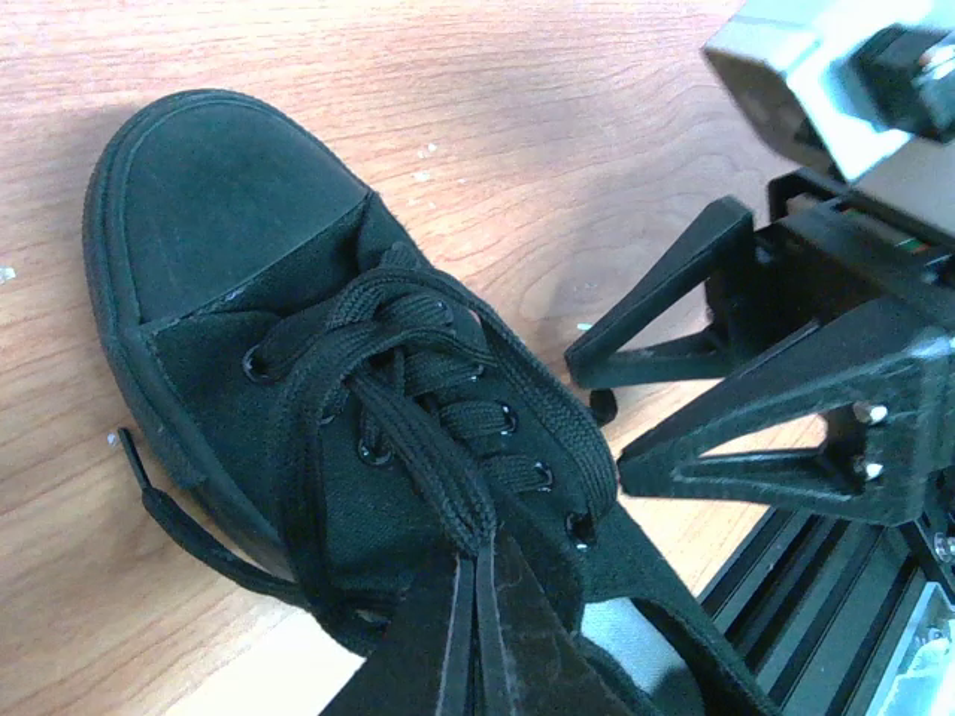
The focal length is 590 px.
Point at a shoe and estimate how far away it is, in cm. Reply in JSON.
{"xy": [352, 413], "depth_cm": 14.3}
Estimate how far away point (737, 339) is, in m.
0.21
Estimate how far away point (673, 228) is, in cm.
29.1
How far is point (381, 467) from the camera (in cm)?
13.9
